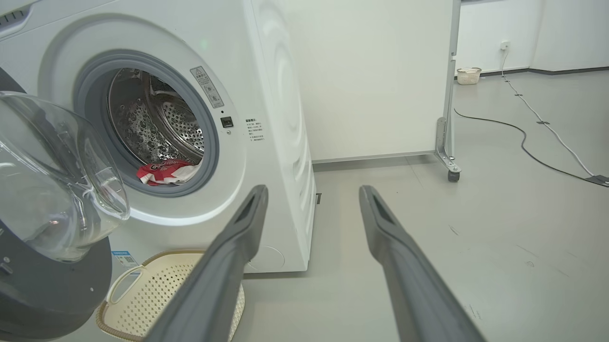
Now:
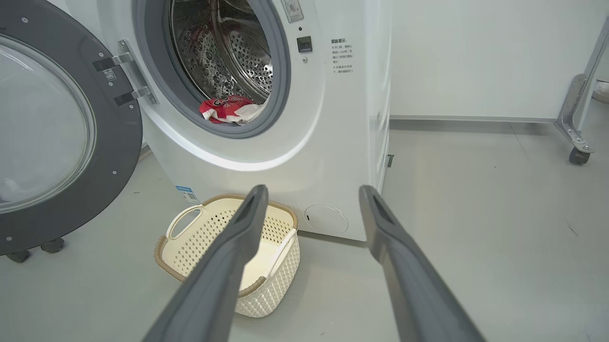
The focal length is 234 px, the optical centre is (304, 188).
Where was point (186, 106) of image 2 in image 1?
[123, 173]
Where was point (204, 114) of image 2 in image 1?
[142, 178]
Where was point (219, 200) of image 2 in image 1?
[160, 257]
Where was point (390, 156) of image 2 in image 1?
[318, 194]
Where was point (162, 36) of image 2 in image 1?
[98, 115]
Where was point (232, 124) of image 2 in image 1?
[170, 184]
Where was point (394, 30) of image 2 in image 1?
[304, 96]
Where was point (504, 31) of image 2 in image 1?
[382, 93]
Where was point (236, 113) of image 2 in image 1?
[173, 175]
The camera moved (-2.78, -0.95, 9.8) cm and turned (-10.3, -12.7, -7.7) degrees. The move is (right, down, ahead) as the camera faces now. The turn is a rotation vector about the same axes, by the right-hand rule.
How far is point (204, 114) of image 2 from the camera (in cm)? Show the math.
In image 1: (142, 178)
Lens distortion: small
Corrected for the turn = (142, 178) rotated by (10.3, 12.7, 7.7) degrees = (211, 122)
Disparity in y = 122 - 114 = 8 px, too small to triangulate
Depth ~ 51.8 cm
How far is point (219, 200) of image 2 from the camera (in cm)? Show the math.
In image 1: (160, 257)
Lens distortion: small
Corrected for the turn = (160, 257) rotated by (10.3, 12.7, 7.7) degrees = (223, 195)
Disparity in y = 195 - 200 = -5 px, too small to triangulate
Depth ~ 60.9 cm
